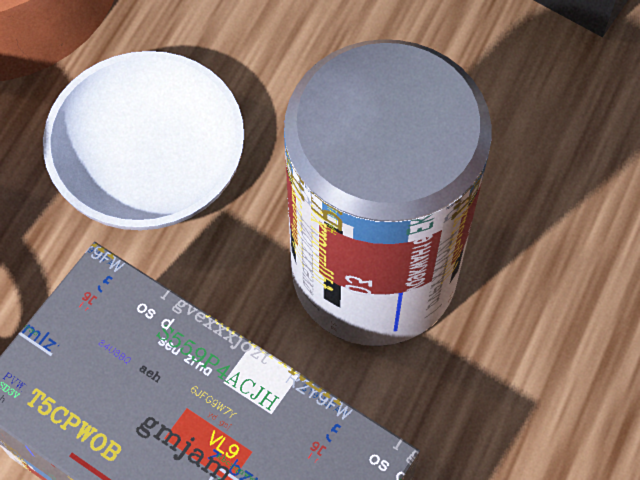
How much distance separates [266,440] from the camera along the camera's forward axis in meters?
0.414

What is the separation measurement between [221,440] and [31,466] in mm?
88

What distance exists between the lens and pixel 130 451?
413 millimetres

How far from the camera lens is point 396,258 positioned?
1.384 feet

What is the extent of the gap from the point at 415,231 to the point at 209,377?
0.276 ft

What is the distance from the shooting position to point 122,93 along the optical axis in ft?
1.775

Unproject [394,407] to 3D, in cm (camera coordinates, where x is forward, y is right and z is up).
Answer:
(49.3, 2.9, -6.4)

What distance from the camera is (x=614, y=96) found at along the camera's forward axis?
1.804 feet

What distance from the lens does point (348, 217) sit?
399mm

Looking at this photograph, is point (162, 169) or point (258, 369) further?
point (162, 169)

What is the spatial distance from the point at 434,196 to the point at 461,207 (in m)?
0.018

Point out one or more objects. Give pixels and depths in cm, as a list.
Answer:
- bowl [143, 140]: 53.7 cm

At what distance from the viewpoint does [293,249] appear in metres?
0.472

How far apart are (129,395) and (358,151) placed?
4.33 inches

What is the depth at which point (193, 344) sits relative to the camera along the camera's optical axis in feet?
1.404

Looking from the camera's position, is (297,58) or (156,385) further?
(297,58)

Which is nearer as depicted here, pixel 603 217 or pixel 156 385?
pixel 156 385

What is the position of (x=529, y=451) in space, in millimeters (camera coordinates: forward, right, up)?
(485, 79, -80)
